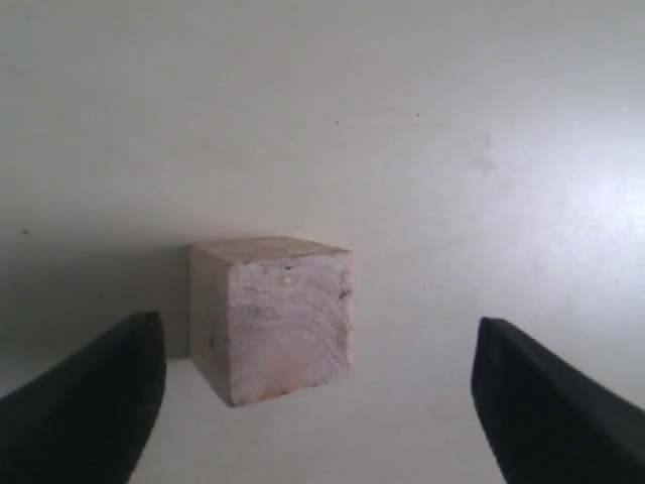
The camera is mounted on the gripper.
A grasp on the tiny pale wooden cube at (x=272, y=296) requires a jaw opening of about 5.2 cm.
